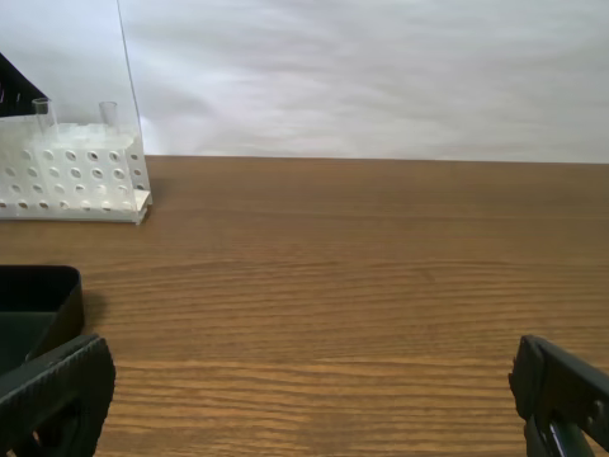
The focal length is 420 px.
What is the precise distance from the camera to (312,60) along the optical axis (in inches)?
21.98

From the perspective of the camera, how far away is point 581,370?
77mm

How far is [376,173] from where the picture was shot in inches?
23.27

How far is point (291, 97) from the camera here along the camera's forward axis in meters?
0.584

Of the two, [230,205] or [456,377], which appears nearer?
[456,377]

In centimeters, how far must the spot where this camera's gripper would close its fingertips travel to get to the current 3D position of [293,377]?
20.9

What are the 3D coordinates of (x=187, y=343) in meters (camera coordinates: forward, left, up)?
(0.319, 0.090, -0.088)

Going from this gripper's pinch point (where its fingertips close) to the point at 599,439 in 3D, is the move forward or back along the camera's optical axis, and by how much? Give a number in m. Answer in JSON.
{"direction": "back", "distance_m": 0.032}

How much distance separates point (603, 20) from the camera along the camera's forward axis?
0.526 m

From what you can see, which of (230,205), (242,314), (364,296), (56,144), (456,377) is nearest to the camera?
(456,377)

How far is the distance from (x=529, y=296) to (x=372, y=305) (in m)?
0.149

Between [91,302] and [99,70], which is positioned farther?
[99,70]

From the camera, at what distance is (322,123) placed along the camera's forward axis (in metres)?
0.605

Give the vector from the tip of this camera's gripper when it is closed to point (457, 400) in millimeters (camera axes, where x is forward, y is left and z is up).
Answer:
(182, -103, -86)

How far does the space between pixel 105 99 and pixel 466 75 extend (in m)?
0.498

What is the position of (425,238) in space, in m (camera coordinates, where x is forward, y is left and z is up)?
(0.453, -0.133, -0.010)

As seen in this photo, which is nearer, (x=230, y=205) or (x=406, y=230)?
(x=406, y=230)

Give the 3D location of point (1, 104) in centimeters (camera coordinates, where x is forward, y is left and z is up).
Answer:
(38.2, 27.6, 11.3)

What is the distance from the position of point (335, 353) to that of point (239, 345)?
74 mm

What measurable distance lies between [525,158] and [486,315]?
0.385 meters

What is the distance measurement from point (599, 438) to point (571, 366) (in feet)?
0.045

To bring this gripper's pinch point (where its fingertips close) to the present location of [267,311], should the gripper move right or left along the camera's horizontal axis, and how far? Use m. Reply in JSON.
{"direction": "left", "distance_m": 0.033}

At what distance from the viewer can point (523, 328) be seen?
1.119ft

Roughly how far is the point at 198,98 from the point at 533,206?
0.467 m

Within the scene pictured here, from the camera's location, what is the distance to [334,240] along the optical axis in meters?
0.444

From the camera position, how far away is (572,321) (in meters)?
0.349

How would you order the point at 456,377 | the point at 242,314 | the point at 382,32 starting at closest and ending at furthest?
1. the point at 456,377
2. the point at 242,314
3. the point at 382,32
